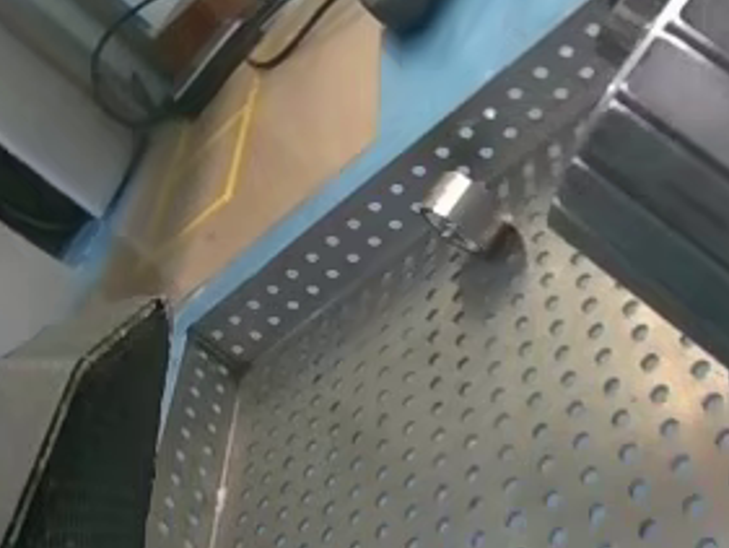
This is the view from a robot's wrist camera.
Query: What is the depth value of the spot at (224,22)? A rough figure will do.
Result: approx. 44 in
Query: Work out how far the spot at (452,219) is from the camera's viewpoint. A rough figure will do.
Result: approx. 17 in
Query: Between the spot at (224,22) and the spot at (382,188), what's the distance? A rough figure will do.
Result: approx. 26 in
Query: Which one is deeper in the image, the spot at (709,141) or the spot at (234,336)?
Result: the spot at (234,336)
